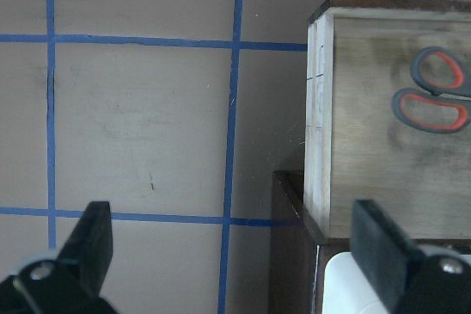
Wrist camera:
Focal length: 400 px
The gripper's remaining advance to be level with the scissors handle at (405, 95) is 10.2in.
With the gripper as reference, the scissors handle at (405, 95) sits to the right.
